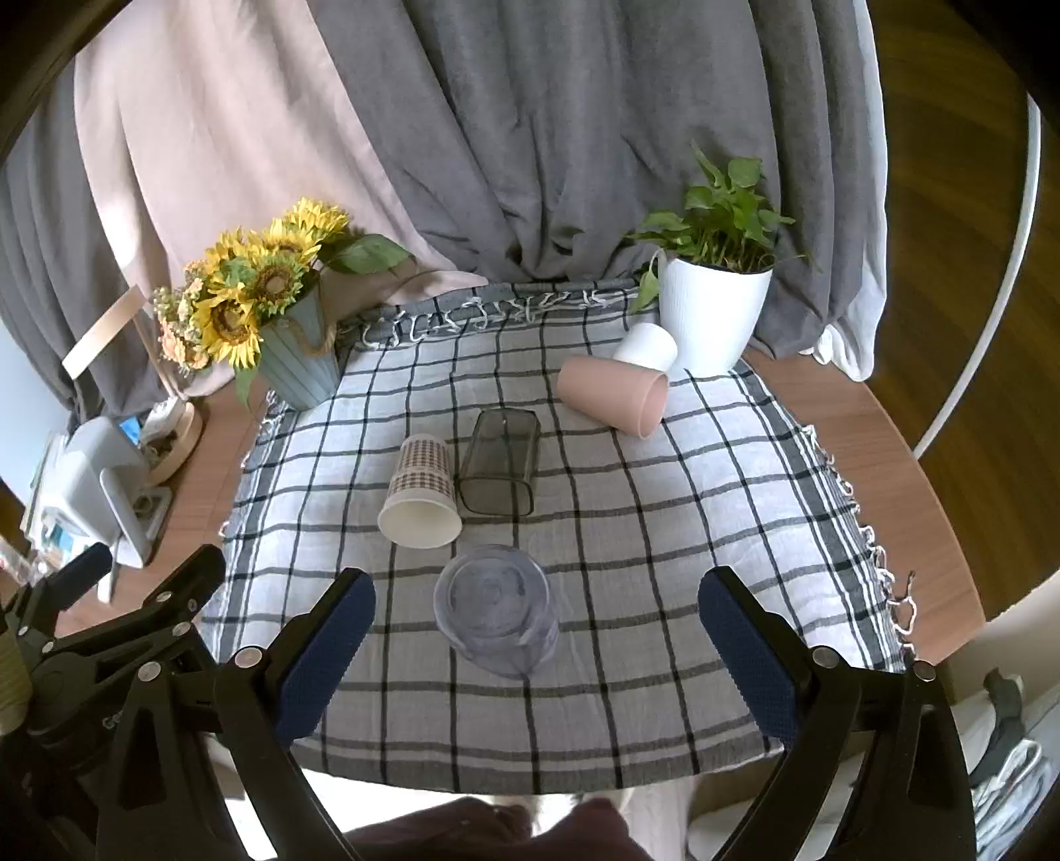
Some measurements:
> Can you tell me whether the white plant pot near <716, 312> or the checked cloth near <630, 563> is closer to the camera?
the checked cloth
> What distance is there between the white plant pot near <716, 312> and the sunflower vase near <299, 365>?
about 20.3 inches
> Let me know the length of the patterned paper cup near <421, 494>.
about 4.1 inches
> How far does the pink cup near <613, 395> lie from the point of view of this shot?
about 15.7 inches
> When you look at this photo, can you tell me which of the two, the patterned paper cup near <421, 494> or the white cup near <646, 345>, is positioned farther away from the camera that took it?
the white cup
